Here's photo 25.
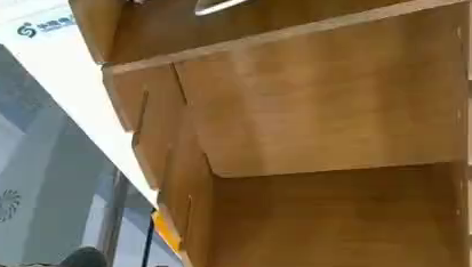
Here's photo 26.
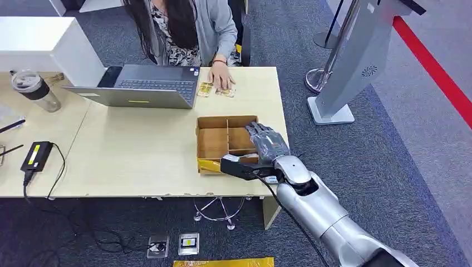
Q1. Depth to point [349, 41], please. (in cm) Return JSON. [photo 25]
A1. {"value_cm": 17.6}

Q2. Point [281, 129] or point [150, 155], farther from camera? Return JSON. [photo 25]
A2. {"value": "point [281, 129]"}

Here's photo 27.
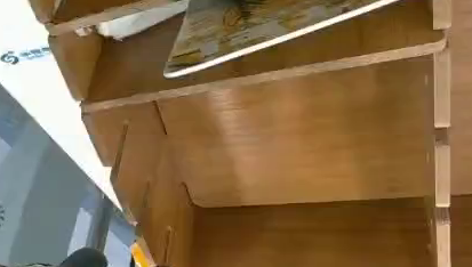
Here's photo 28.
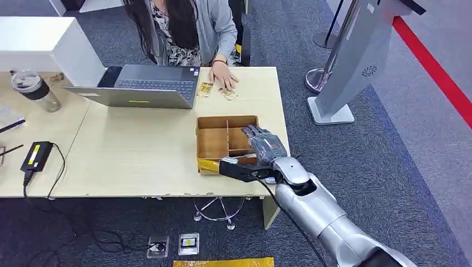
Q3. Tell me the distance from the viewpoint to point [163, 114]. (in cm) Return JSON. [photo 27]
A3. {"value_cm": 19.7}

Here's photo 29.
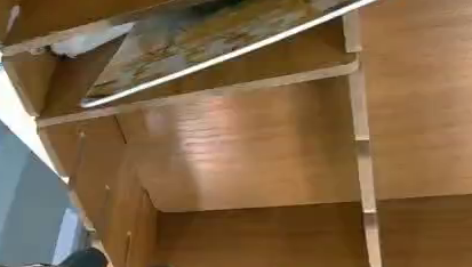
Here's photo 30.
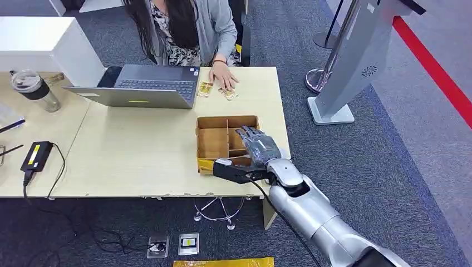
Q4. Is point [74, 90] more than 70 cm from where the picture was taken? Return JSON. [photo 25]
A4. {"value": false}

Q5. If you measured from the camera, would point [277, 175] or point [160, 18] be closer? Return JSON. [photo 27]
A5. {"value": "point [160, 18]"}

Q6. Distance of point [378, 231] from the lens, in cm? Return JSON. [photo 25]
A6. {"value_cm": 19.8}

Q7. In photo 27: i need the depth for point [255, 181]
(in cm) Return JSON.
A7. {"value_cm": 21.5}

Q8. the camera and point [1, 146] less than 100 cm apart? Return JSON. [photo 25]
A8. {"value": false}

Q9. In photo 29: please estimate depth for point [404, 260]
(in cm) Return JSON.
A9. {"value_cm": 19.7}

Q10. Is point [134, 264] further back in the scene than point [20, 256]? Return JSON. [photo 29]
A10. {"value": false}

